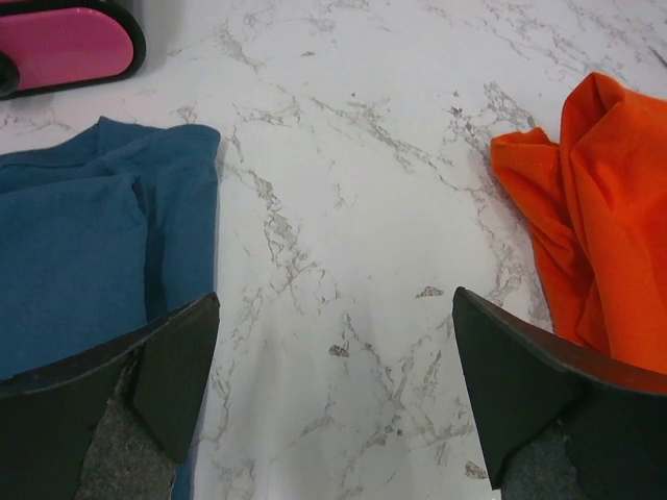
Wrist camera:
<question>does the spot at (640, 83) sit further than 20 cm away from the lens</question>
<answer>Yes.</answer>
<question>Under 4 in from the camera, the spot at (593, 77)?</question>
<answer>No.</answer>
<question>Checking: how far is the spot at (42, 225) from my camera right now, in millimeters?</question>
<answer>About 216 mm.</answer>
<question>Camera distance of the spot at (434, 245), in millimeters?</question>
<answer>About 249 mm.</answer>
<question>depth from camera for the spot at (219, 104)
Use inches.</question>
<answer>About 12.1 in.</answer>
